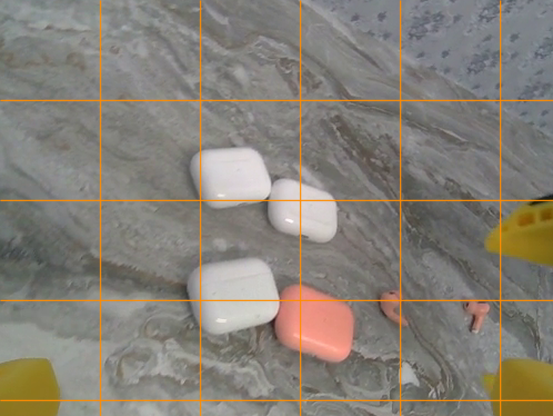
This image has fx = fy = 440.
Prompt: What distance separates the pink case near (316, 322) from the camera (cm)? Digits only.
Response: 29.1

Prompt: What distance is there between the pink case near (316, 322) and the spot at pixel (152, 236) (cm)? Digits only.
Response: 12.2

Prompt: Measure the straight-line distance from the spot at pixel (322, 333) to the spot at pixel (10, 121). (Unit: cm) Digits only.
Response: 24.0

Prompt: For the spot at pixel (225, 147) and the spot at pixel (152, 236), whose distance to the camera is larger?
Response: spot at pixel (225, 147)

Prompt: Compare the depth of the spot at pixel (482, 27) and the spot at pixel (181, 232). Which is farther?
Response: spot at pixel (482, 27)

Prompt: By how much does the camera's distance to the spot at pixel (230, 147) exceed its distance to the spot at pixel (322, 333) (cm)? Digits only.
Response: 5.9

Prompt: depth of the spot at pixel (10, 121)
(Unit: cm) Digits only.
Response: 26.6

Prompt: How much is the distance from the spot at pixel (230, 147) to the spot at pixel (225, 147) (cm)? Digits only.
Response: 0.5

